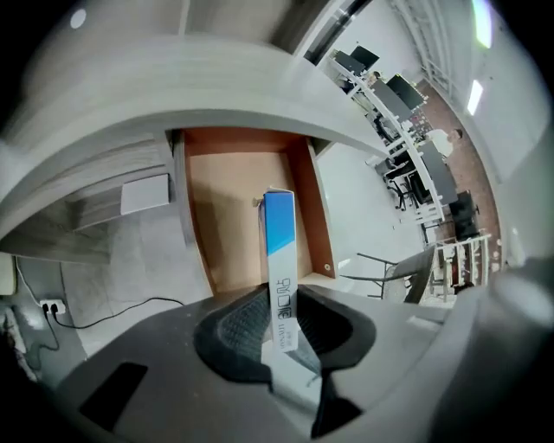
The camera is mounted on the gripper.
> Report the depth value at the drawer at (229, 217). Answer in a sentence.
The estimated depth of the drawer at (229, 217) from the camera is 20.3 cm.
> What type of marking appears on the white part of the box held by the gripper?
Dark printed characters
> Say the depth of the narrow blue-and-white box at (279, 226). Answer in a sentence.
In camera coordinates, the narrow blue-and-white box at (279, 226) has a depth of 8.9 cm.
> Estimate depth: the spot at pixel (351, 268). Answer in a sentence.
From where the picture was taken, the spot at pixel (351, 268) is about 115.4 cm away.
> Is the separation between the spot at pixel (271, 248) and the camera under 5 cm? True or false?
false
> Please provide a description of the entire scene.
A dark gripper holds a narrow blue-and-white box over an open wooden drawer beneath a pale surface. To the right, an office-like room contains desks, monitors and chairs under bright ceiling lights. At the lower left, black cables run to a white power strip on the floor.
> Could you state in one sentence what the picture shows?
The picture shows a wide-angle view of a gripper holding a slim box above an open drawer, with an office workspace in the background.
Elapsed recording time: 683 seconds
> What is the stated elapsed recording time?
683 seconds
